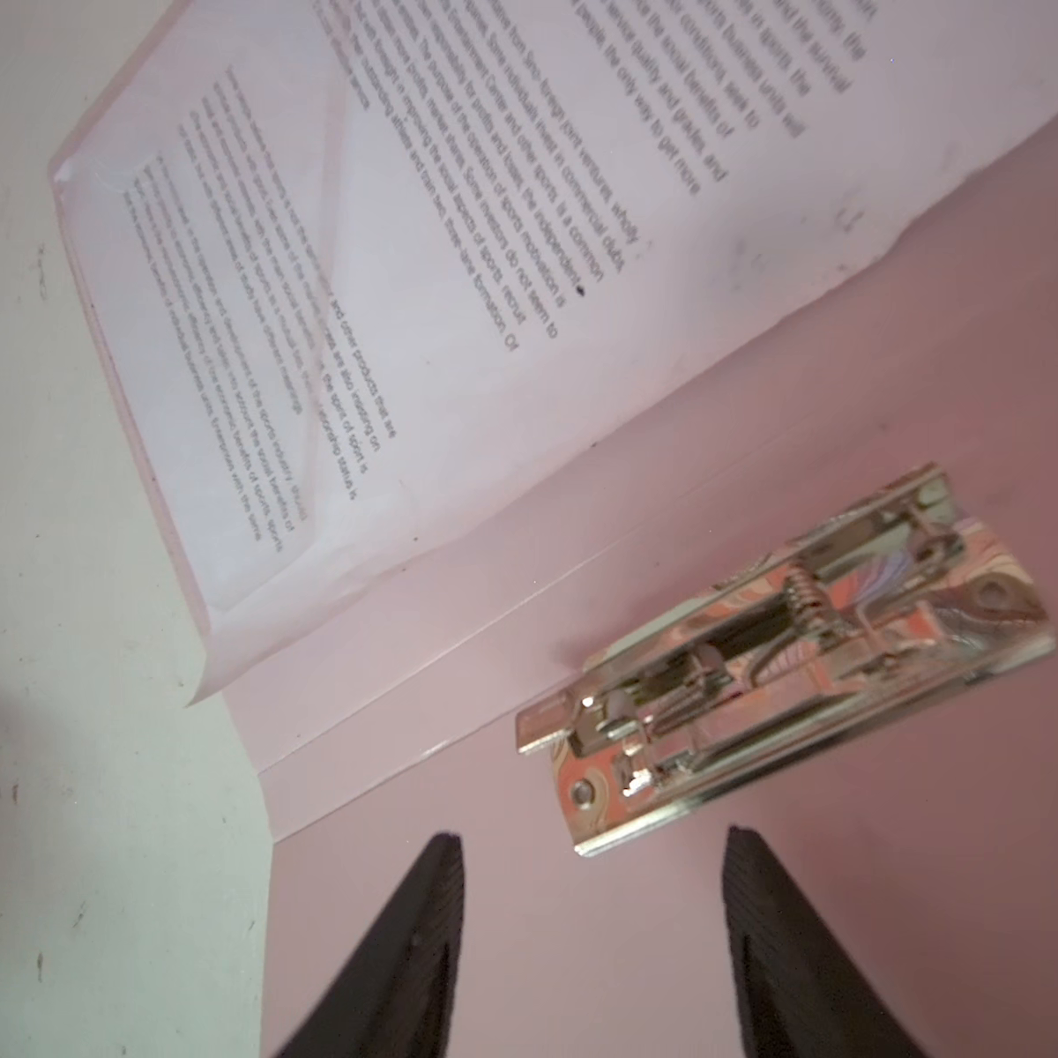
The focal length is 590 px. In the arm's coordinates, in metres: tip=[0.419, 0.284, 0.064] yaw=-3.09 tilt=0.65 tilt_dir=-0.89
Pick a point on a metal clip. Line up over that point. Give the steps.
Metal clip: pixel (890, 607)
Going straight down, the gripper lands at: (642, 793)
Gap right in the picture ≈ 0.047 m
Gap up in the picture ≈ 0.038 m
Picture right, in the arm's axes = (cos(yaw), sin(yaw)) = (cos(-3.09), sin(-3.09)) = (-0.999, -0.052)
Picture up, in the arm's axes = (-sin(yaw), cos(yaw)) = (0.052, -0.999)
Move = gap right * picture right + gap up * picture up = 0.047 * (-0.999, -0.052) + 0.038 * (0.052, -0.999) = (-0.045, -0.040) m
New position = tip + move = (0.419, 0.284) + (-0.045, -0.040) = (0.374, 0.244) m
Distance to move = sqrt((-0.045)^2 + (-0.040)^2) = 0.060 m
Lined up already (within 0.02 m)? 0.060 >= 0.02, so no
